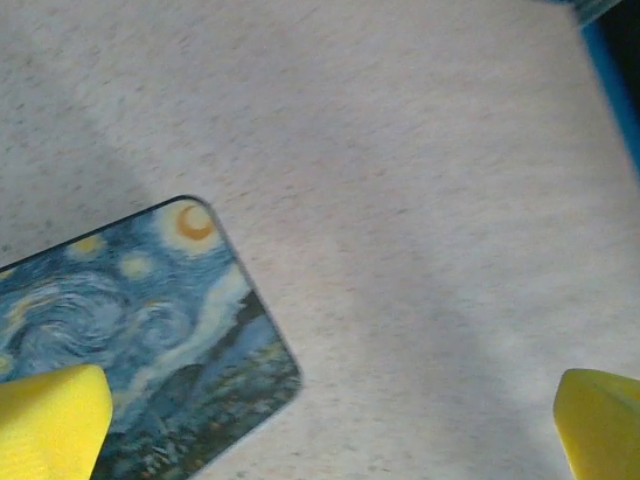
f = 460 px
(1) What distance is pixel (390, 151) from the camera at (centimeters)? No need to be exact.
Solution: The depth is 42 cm.
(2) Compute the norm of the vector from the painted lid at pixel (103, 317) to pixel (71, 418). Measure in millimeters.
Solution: Somewhere around 149 mm.
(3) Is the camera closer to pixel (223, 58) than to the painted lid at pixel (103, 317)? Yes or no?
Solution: No
